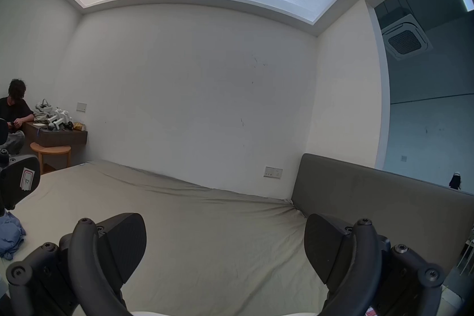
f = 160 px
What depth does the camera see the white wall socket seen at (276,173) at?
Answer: about 1483 mm
